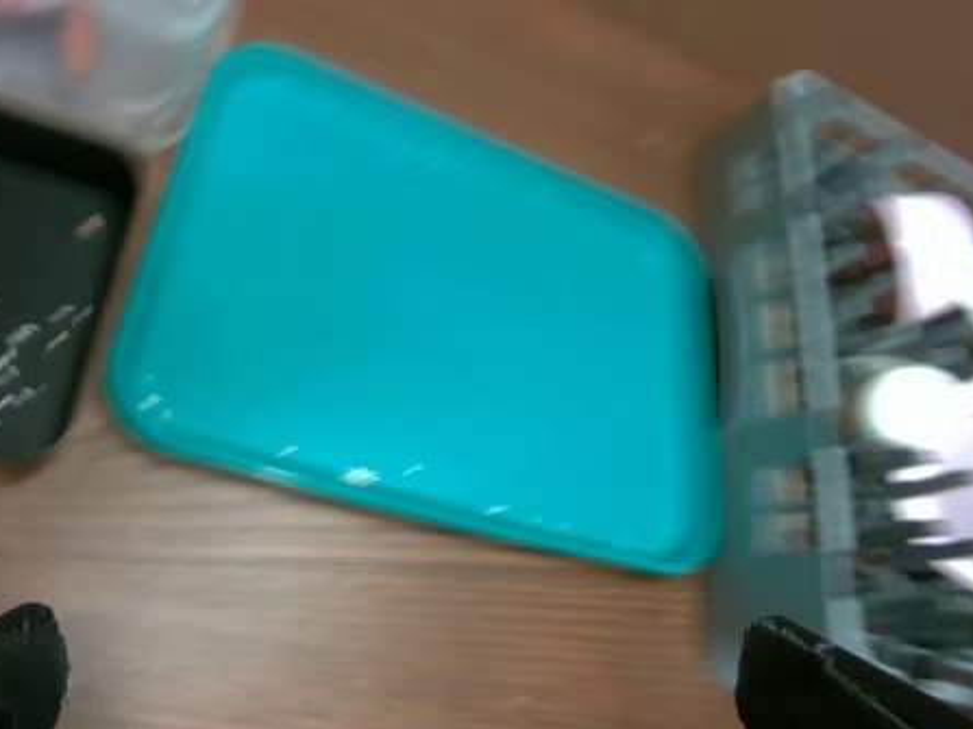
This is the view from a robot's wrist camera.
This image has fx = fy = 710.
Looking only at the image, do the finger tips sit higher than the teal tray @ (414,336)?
no
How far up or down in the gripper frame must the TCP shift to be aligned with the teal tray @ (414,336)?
down by 9.8 centimeters
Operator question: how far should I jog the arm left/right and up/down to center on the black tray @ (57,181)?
left by 19.8 centimeters and up by 0.5 centimeters
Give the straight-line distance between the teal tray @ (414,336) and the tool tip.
37.6 centimeters
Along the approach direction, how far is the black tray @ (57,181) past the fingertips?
34.2 centimeters
